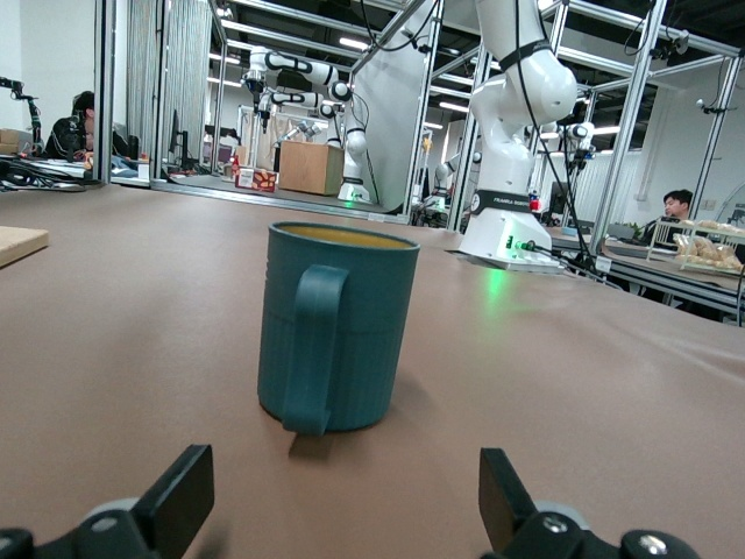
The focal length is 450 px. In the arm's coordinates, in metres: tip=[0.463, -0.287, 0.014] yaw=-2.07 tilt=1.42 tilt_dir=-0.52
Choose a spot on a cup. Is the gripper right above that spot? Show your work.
Cup: at (339, 332)
Going straight down, the gripper lands at: (340, 512)
Error right in the image ≈ -0.011 m
Error up in the image ≈ 0.064 m
Image right, in the arm's axes = (cos(yaw), sin(yaw)) = (cos(-2.07), sin(-2.07)) = (-0.479, -0.878)
Image up, in the arm's axes = (-sin(yaw), cos(yaw)) = (0.878, -0.479)
Move = error right × image right + error up × image up = -0.011 × (-0.479, -0.878) + 0.064 × (0.878, -0.479) = (0.061, -0.021) m
Target = tip + move = (0.463, -0.287) + (0.061, -0.021) = (0.524, -0.308) m
Distance to move = √(0.061² + (-0.021)²) = 0.065 m
Lined up (within 0.02 m)? 0.065 ≥ 0.02, so no
